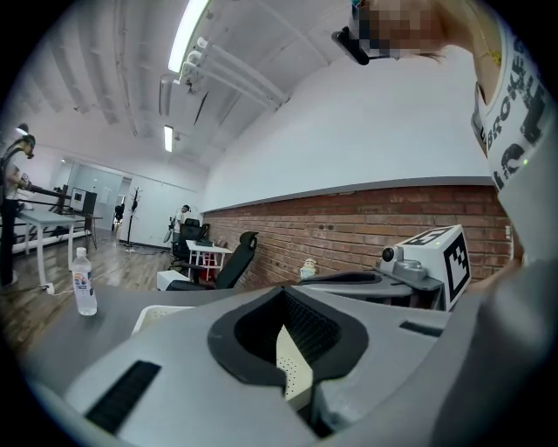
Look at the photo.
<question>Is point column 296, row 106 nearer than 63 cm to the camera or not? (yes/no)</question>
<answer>no</answer>
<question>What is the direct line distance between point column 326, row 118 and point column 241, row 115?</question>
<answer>202.0 cm</answer>
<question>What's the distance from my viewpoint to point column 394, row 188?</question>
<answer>59.3 cm</answer>
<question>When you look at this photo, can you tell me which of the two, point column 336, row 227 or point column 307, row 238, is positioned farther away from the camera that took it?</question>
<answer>point column 307, row 238</answer>
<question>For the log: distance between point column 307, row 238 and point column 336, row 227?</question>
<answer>24.7 cm</answer>
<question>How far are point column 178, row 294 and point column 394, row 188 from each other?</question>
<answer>122.4 cm</answer>
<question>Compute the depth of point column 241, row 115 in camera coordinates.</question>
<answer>207.6 cm</answer>
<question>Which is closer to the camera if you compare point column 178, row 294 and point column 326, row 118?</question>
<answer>point column 178, row 294</answer>
